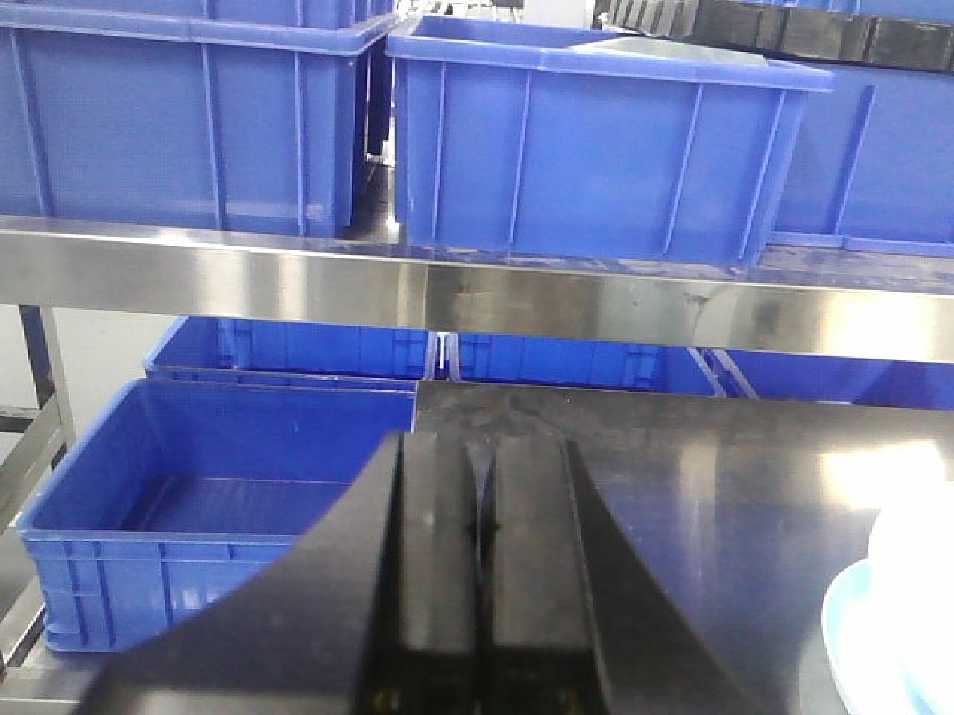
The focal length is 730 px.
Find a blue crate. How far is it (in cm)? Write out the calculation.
Location: (601, 155)
Endpoints: (398, 128), (788, 160)
Span in the image = √((788 - 398)² + (160 - 128)²) = 391 px
True span ≈ 31.7 cm
Depth = focal length · true span / span in the image = 730 · 31.7 / 391 = 59.2 cm
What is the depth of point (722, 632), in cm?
38.1
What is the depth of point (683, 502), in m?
0.478
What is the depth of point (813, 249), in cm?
71.5
